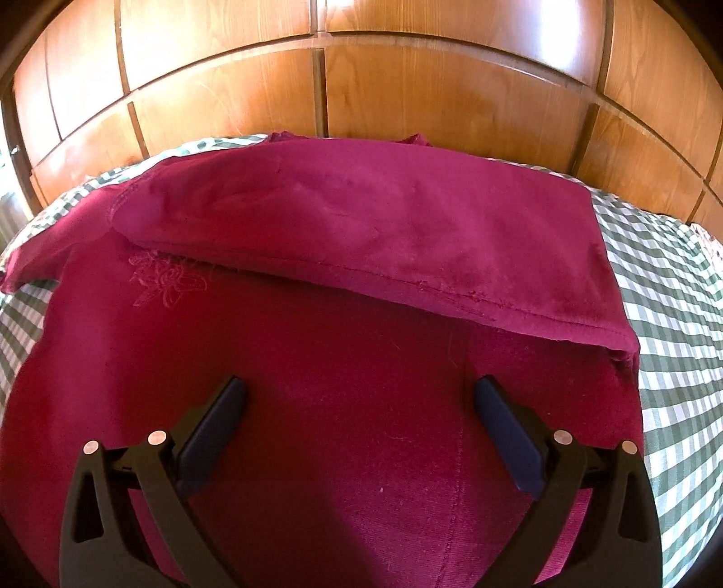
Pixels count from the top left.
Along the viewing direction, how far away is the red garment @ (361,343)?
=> 4.7 inches
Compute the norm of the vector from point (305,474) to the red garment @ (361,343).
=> 2.4 inches
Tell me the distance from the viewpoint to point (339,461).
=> 3.5 inches
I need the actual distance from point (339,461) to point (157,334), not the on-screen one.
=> 4.5 inches
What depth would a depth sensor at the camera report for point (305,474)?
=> 3.4 inches
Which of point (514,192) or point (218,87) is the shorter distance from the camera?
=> point (514,192)
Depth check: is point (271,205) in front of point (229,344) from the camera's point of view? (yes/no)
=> no
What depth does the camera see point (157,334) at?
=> 4.7 inches
